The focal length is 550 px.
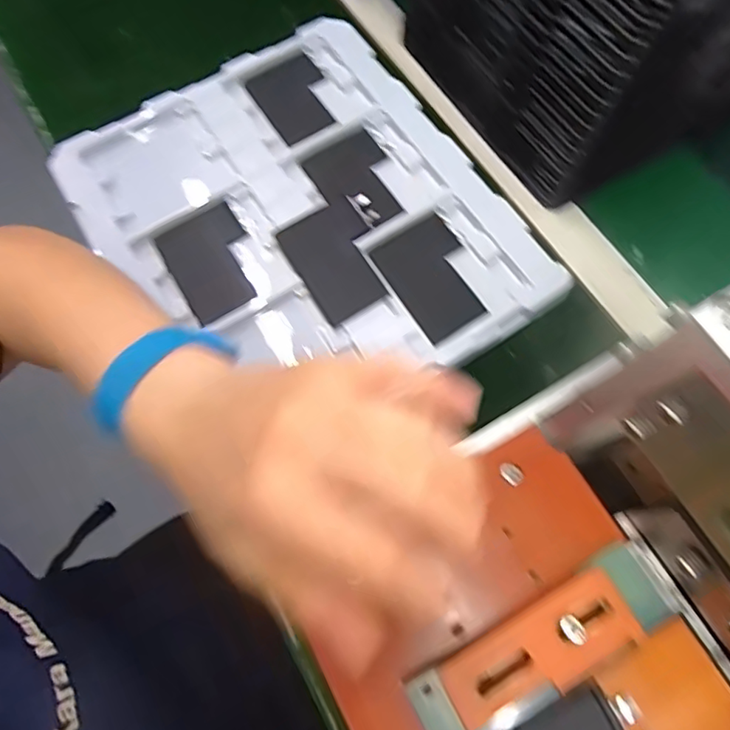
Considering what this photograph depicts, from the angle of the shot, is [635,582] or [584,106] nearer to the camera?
[635,582]

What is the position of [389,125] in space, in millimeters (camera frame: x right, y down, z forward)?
(20, -198, 439)

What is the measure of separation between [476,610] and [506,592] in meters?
0.016

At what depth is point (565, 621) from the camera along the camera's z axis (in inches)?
9.09

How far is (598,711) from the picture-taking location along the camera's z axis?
0.769 feet

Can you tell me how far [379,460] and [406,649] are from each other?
10.6 cm

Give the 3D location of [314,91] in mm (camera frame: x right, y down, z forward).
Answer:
(-43, -236, 455)

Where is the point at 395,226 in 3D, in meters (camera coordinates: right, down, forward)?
(0.023, -0.105, 0.408)

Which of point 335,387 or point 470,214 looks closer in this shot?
point 335,387

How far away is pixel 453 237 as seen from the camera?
1.353 ft

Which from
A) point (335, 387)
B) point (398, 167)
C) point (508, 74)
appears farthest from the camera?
point (398, 167)

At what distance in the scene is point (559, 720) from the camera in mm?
236

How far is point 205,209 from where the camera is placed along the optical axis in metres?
0.421

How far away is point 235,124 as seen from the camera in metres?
0.433

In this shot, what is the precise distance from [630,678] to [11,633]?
0.245 metres

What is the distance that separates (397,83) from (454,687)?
0.422m

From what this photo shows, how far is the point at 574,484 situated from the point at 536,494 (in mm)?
19

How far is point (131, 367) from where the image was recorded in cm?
24.9

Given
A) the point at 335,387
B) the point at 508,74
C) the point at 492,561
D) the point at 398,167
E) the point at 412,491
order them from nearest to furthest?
the point at 412,491 → the point at 335,387 → the point at 492,561 → the point at 508,74 → the point at 398,167

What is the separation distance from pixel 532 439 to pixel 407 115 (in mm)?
301

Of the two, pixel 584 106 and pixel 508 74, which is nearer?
pixel 584 106

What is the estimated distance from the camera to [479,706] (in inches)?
8.89

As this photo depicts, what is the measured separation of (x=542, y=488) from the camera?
0.263 m
